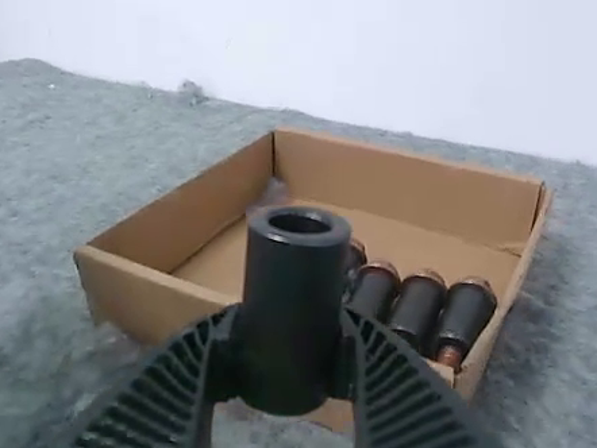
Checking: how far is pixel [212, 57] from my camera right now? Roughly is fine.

53 centimetres

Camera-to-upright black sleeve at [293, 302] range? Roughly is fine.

10 centimetres

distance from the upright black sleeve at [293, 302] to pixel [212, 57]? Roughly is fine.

46 centimetres

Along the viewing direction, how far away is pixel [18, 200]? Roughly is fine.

37 centimetres

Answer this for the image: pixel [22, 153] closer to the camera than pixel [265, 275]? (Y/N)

N

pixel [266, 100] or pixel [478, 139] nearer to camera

pixel [478, 139]

